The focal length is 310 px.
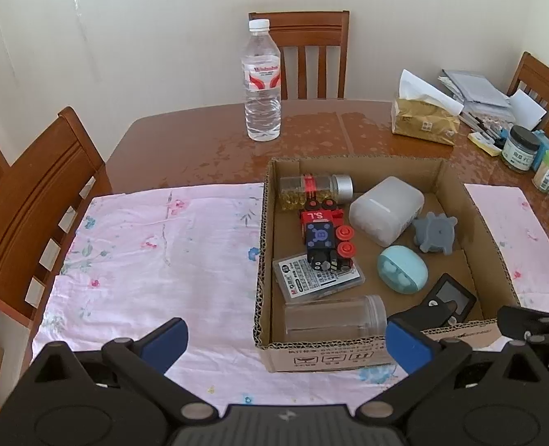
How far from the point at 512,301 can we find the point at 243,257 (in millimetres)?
308

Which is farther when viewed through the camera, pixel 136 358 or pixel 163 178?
pixel 163 178

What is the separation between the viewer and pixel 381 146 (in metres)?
0.524

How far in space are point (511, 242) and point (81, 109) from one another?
5.623 ft

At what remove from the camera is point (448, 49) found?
1070mm

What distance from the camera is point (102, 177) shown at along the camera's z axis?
0.522 meters

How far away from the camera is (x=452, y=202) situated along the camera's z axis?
1.188 feet

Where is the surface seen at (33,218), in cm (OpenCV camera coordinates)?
(-42.6, -1.8, 41.7)

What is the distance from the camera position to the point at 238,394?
10.19 inches

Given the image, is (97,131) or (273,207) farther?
(97,131)

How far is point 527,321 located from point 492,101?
4.038ft

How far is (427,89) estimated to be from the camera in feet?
1.529

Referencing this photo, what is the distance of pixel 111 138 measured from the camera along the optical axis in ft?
4.564

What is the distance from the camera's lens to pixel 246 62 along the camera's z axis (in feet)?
1.465

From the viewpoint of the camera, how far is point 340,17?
3.217 feet

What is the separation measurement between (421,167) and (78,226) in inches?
21.01

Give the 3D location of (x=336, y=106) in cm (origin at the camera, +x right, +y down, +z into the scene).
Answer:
(13.4, -25.8, 63.2)

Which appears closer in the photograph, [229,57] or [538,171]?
[538,171]

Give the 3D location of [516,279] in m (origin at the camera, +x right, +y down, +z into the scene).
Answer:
(0.329, 0.069, 0.315)

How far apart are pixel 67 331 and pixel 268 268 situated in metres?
0.271

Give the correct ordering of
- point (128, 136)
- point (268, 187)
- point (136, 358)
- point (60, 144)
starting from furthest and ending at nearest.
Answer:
point (128, 136)
point (60, 144)
point (268, 187)
point (136, 358)

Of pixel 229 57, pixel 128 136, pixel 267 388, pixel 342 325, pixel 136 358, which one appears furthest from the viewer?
pixel 229 57

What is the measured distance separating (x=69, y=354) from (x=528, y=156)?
0.690 m
